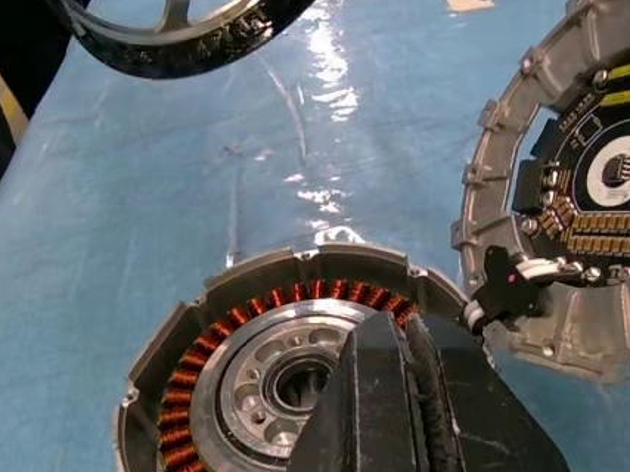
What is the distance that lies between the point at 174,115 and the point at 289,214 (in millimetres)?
123

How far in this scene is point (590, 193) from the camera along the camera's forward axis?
5.28 inches

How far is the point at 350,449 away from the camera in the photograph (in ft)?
0.209

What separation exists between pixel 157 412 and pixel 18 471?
63 mm

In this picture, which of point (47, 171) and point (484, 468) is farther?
point (47, 171)

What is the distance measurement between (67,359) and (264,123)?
0.500ft

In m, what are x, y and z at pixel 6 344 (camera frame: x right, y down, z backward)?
(-0.120, 0.043, -0.226)

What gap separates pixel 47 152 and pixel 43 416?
0.595 ft

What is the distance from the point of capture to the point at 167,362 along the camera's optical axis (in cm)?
16.4

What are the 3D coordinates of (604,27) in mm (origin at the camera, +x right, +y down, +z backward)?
(68, -49, -137)

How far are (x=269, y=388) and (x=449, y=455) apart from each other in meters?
0.081

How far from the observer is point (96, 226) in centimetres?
27.0

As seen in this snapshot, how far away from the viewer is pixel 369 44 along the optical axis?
34.3cm

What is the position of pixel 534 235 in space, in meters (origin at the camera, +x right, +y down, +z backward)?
(0.056, 0.000, -0.147)

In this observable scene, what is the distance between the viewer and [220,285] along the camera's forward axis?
0.169 m

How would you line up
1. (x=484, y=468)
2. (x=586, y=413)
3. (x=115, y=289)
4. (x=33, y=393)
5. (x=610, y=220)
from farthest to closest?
(x=115, y=289) → (x=33, y=393) → (x=586, y=413) → (x=610, y=220) → (x=484, y=468)

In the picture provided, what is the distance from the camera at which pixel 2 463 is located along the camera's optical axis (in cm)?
18.5

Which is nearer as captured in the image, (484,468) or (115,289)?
(484,468)

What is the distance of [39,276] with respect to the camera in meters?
0.252

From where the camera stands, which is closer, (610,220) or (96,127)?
(610,220)

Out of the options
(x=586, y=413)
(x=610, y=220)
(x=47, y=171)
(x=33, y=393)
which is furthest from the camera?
(x=47, y=171)

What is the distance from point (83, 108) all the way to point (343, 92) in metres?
0.162

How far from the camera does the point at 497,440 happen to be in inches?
2.50
